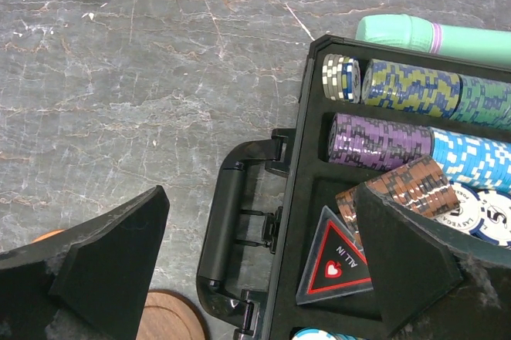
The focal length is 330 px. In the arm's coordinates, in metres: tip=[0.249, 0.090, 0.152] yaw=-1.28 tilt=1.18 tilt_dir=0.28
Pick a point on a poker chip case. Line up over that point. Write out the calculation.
Poker chip case: at (266, 316)
Going straight down, the gripper lands at: (260, 223)
Error right in the image ~ 0.005 m
Error up in the image ~ -0.065 m
Image right, in the arm's axes = (cos(yaw), sin(yaw)) = (cos(-1.28), sin(-1.28)) = (0.287, -0.958)
Image up, in the arm's axes = (-sin(yaw), cos(yaw)) = (0.958, 0.287)
Move = error right * image right + error up * image up = 0.005 * (0.287, -0.958) + (-0.065) * (0.958, 0.287) = (-0.061, -0.023) m
Target = tip + move = (0.249, 0.090) + (-0.061, -0.023) = (0.188, 0.067) m
Distance to move = sqrt((-0.061)**2 + (-0.023)**2) = 0.065 m
Lined up before moving (within 0.02 m)? 0.065 >= 0.02, so no
